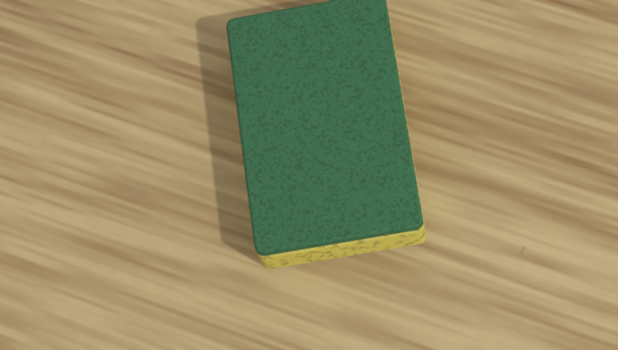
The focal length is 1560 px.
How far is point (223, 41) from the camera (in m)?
0.649
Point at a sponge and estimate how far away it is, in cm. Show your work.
Position in the image: (323, 133)
Edges: (300, 6), (342, 256)
Size in the image = √((342 - 300)² + (256 - 6)²) = 254 px
Physical size ≈ 10.2 cm
Distance = focal length · physical size / size in the image = 1560 · 10.2 / 254 = 62.6 cm
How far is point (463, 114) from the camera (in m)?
0.624
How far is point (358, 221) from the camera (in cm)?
58.8
